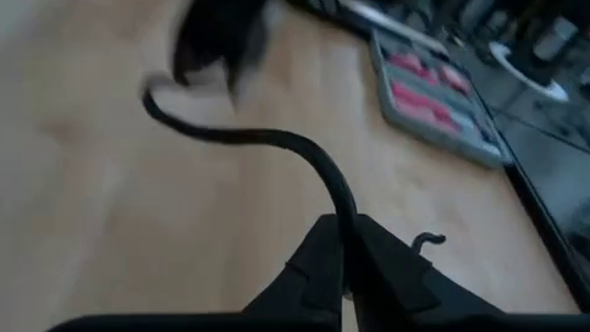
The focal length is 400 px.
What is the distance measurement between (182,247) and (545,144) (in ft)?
11.501

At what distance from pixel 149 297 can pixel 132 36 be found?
286 millimetres

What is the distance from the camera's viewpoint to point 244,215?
1.018ft

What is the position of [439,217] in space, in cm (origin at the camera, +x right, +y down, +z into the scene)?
(15.4, 5.5, 42.0)

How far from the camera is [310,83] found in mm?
502

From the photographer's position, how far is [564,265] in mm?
444

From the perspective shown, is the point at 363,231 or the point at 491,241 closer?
the point at 363,231

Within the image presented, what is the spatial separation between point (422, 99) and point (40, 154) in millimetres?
471

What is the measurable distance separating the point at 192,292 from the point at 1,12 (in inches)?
12.02

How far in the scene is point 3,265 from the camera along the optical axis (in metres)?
0.216

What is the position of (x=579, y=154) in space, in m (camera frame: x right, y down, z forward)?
(2.424, -0.099, 3.283)

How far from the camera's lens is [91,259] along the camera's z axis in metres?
0.238

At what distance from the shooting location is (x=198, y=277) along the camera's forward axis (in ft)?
0.848

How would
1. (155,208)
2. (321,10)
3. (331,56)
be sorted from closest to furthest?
(155,208), (331,56), (321,10)

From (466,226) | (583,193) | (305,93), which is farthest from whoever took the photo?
(583,193)

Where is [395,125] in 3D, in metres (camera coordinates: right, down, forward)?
(0.132, -0.054, 0.519)

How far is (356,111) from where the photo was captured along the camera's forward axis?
19.83 inches

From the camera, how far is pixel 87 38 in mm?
377

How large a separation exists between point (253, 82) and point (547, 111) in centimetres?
409.2

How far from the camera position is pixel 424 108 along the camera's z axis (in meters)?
0.553

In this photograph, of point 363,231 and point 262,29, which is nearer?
point 363,231

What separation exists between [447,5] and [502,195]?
2722 mm

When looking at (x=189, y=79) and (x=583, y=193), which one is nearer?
(x=189, y=79)
